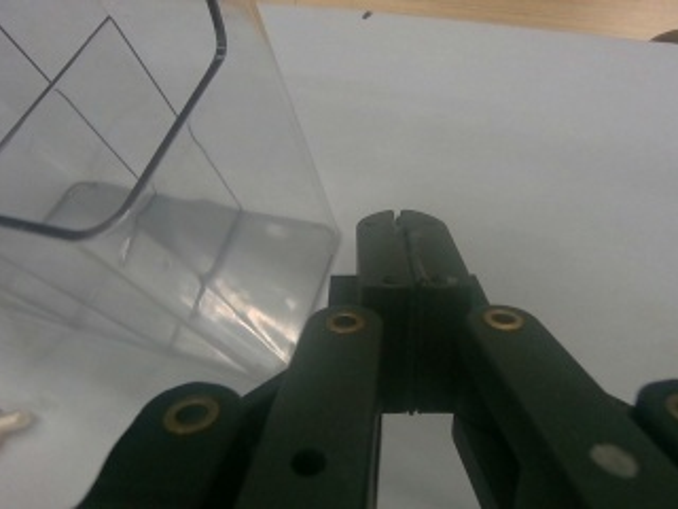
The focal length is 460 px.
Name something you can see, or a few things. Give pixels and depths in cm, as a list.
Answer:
- box (117, 181): 21.0 cm

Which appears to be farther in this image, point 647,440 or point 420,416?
point 420,416

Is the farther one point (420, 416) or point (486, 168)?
point (486, 168)

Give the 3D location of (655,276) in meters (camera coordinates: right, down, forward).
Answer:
(0.097, 0.007, 0.135)

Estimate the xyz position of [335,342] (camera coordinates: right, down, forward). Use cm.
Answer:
(0.0, 1.3, 7.0)

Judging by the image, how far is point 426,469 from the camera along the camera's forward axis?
12.2 centimetres

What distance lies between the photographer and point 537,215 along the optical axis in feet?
0.51

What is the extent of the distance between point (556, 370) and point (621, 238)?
0.345 feet

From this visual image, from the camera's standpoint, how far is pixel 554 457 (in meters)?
0.05

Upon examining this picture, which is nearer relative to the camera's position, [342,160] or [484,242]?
[484,242]

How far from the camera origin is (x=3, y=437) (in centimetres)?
15.3

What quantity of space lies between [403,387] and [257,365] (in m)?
0.07

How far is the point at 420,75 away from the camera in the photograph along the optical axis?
0.20 metres

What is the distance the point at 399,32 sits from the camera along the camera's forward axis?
21.7 centimetres

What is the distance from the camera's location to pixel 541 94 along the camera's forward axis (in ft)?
0.59

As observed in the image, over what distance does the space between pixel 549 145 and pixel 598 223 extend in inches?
1.45

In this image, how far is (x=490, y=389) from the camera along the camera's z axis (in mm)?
65

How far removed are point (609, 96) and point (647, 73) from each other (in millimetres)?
20
